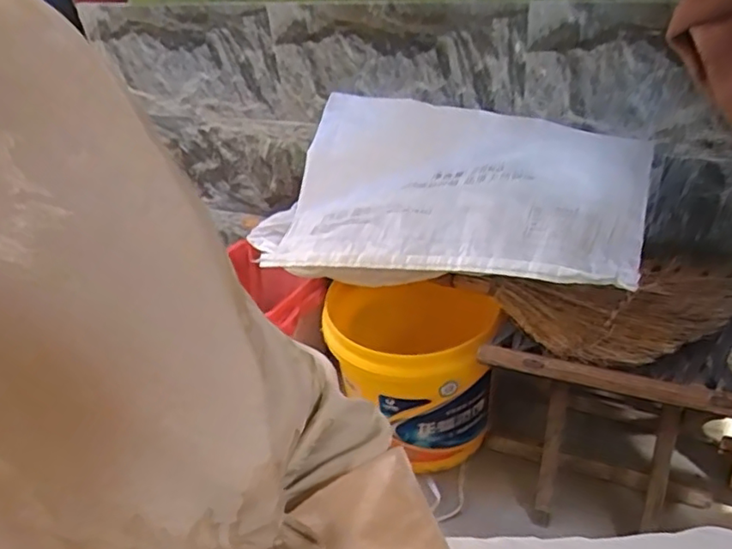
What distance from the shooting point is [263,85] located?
1049mm

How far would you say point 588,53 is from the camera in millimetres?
818

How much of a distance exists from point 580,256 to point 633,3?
0.346 metres

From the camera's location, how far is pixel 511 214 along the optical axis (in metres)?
0.713

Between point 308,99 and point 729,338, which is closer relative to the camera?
point 729,338

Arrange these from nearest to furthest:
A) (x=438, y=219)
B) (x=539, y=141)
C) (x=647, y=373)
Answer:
(x=647, y=373)
(x=438, y=219)
(x=539, y=141)

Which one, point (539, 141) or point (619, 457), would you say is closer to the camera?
point (539, 141)

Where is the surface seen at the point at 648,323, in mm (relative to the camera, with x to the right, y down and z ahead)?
(326, 57, 704)

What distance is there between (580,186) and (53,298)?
0.714 meters

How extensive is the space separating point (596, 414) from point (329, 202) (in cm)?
55.8

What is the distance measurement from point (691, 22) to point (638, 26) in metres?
0.193

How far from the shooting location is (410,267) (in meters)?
0.731

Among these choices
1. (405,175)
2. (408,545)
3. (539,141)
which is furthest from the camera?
(405,175)

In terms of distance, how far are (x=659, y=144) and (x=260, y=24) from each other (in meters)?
0.637

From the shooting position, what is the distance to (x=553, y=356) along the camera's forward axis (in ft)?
2.304

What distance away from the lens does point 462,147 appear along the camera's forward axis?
88.2cm

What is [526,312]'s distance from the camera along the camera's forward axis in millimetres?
754

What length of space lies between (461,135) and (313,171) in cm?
23.6

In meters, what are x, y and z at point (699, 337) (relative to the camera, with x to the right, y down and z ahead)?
(0.374, 0.071, 0.684)

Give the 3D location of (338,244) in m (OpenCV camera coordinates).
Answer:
(-0.037, -0.040, 0.821)

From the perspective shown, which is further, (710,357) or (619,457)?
(619,457)

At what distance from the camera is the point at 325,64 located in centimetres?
97.8

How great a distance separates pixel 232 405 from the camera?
176 mm
